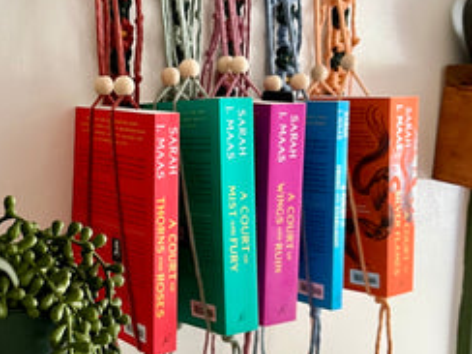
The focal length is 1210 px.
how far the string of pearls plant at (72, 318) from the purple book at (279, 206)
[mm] Approximately 298 mm.
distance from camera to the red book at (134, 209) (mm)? Estimated at 983 mm.
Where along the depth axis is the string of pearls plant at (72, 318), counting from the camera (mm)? 825 mm from the camera.
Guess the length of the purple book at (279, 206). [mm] 194 mm.
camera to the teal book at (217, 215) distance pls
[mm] Maybe 1005 mm.
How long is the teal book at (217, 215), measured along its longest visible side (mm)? I'd put the teal book at (217, 215) at 197 mm.
